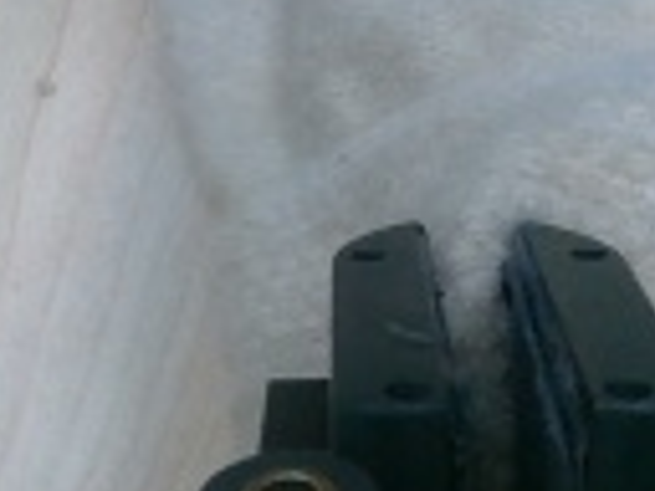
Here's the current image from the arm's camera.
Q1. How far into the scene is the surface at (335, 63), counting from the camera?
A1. About 15.5 cm from the camera.

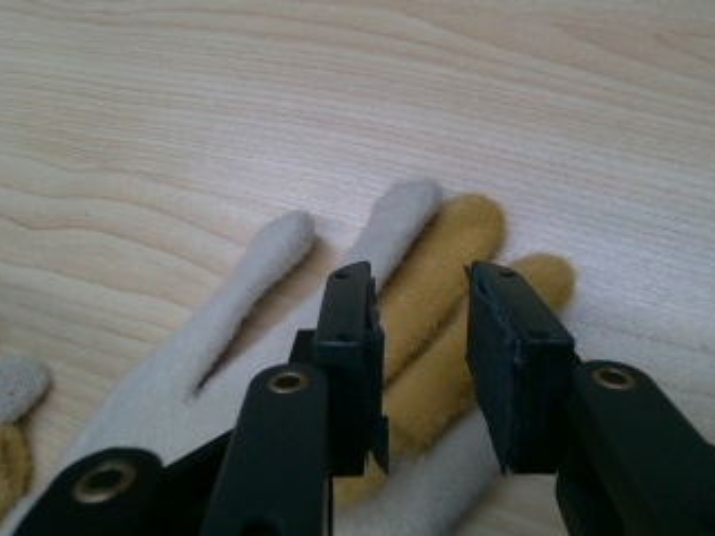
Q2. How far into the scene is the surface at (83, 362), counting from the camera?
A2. About 16.7 cm from the camera.

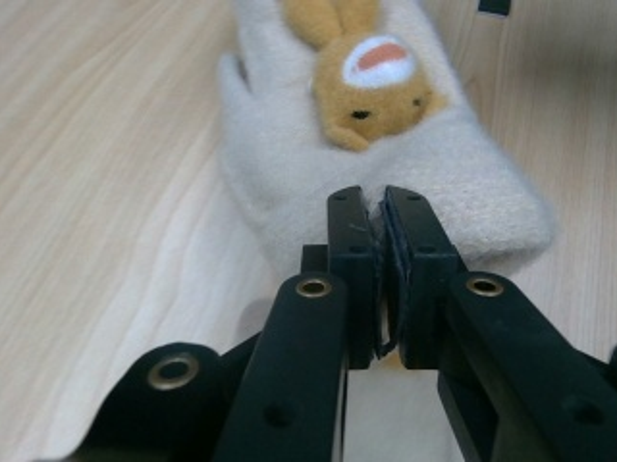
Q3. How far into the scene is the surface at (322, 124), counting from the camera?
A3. About 16.7 cm from the camera.

